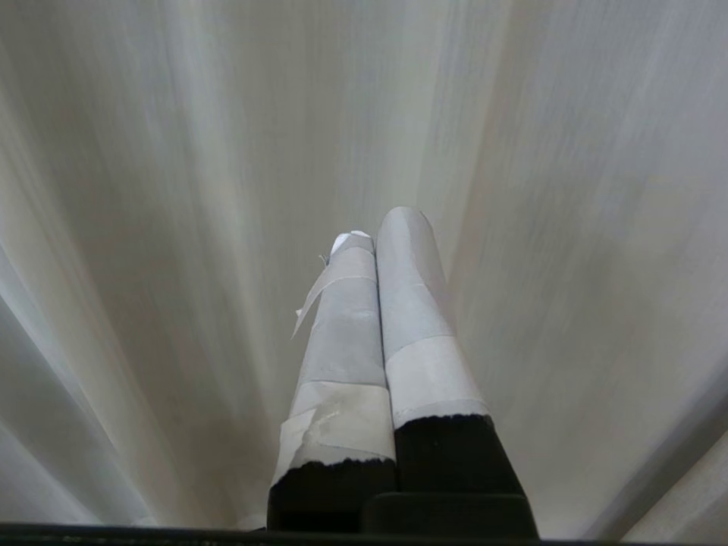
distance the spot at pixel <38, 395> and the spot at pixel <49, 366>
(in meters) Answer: 0.039
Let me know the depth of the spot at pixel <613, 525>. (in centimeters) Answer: 48.4
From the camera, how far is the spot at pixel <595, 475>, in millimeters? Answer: 475
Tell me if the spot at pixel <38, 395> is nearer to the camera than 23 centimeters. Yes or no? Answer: no
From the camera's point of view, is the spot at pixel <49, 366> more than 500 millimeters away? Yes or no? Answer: no
